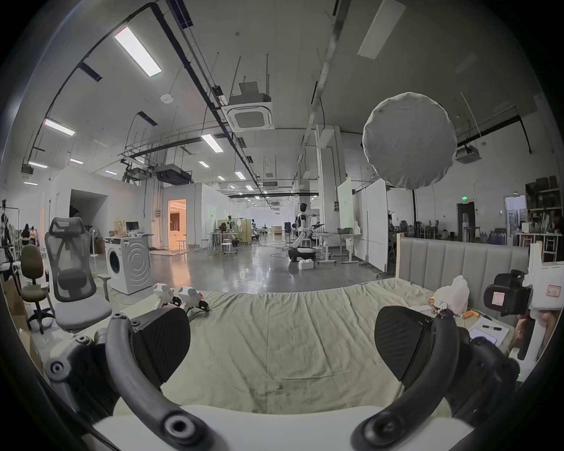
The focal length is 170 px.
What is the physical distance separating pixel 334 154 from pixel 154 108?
7.231m

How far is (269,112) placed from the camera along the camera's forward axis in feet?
9.601

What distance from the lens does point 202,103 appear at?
4.287 m

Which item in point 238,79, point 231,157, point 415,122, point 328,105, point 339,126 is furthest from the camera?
point 231,157

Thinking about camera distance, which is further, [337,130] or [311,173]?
[311,173]

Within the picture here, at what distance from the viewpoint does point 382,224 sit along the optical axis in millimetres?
2792

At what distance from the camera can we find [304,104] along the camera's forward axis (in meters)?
4.867

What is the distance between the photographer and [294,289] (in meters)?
2.539

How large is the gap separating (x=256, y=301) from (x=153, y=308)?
651 millimetres

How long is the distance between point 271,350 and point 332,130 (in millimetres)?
4686

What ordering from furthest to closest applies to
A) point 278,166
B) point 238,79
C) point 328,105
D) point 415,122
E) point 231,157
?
point 278,166 → point 231,157 → point 328,105 → point 238,79 → point 415,122

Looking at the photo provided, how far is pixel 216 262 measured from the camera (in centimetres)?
449.5

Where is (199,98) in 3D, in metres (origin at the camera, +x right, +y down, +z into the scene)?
(-2.693, -4.148, 4.025)

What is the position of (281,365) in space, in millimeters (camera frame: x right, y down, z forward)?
(-2, 485, 448)

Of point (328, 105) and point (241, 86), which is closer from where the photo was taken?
point (241, 86)

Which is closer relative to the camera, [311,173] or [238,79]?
[238,79]

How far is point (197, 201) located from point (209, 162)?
2.191 meters

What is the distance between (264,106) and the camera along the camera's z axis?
2743 mm

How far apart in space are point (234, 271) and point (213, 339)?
3.224 m

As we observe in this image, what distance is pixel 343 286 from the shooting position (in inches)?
95.92

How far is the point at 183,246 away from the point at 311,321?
7.002 meters

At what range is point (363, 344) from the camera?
1.676 feet

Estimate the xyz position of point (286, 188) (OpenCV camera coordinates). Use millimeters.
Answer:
(240, -1805, 8149)
